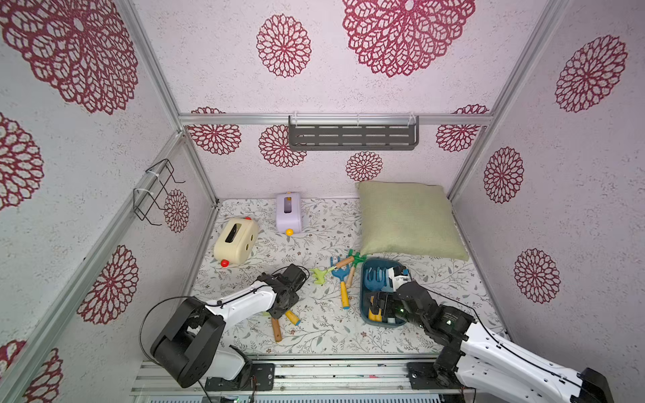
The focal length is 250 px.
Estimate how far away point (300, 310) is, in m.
0.892
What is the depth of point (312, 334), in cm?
84.2
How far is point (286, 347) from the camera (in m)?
0.813
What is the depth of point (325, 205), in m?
1.218
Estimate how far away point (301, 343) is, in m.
0.822
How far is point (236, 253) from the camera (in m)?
0.936
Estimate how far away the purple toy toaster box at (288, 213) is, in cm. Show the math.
True size ≈ 11.0 cm
Edge pixels: (275, 213), (301, 213)
Size in the image = 301 - 275 = 26 px
Depth = focal length × true size / size in the image = 250 × 11.0 / 26 = 105.8 cm
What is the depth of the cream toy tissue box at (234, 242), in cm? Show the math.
True size ≈ 15.2 cm
Edge pixels: (215, 238), (254, 245)
Size in the image = √((254 - 215)² + (245 - 238)²) = 40 px
Depth = focal length × true size / size in the image = 250 × 15.2 / 40 = 95.0 cm
